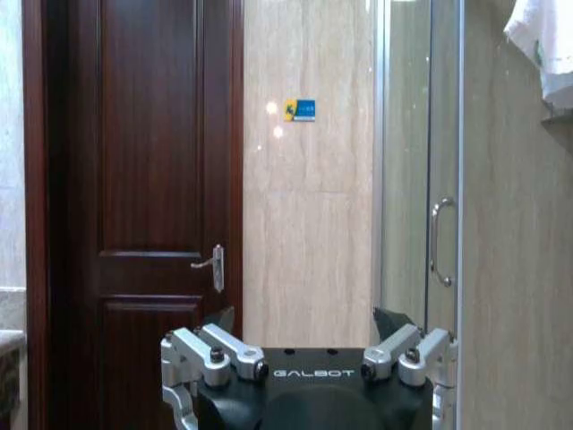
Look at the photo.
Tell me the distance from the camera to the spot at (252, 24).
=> About 45.2 inches.
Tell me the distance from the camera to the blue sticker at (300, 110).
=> About 45.5 inches.
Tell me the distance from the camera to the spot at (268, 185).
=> About 45.3 inches.
